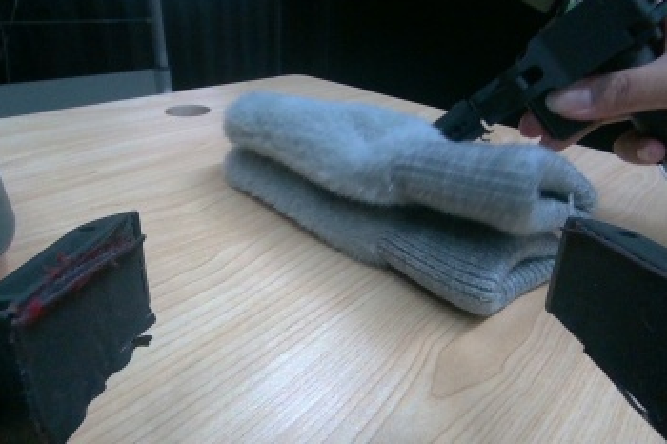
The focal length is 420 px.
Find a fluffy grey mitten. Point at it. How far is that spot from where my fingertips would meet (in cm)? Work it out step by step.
Where the fingertips would meet: pixel (344, 243), depth ≈ 11.4 cm
Fluffy grey mitten: pixel (363, 149), depth ≈ 22.6 cm
Forward = object depth - fingertip depth = 22.6 - 11.4 = 11.2 cm
Right of the fingertips ≈ 2.0 cm
Down from the fingertips ≈ -4.3 cm
Straight-line distance = √(forward² + right² + down²) = √(11.2² + 2.0² + (-4.3)²) = 12.2 cm
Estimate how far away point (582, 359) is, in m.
0.17
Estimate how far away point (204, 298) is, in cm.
19.7
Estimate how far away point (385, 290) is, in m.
0.21
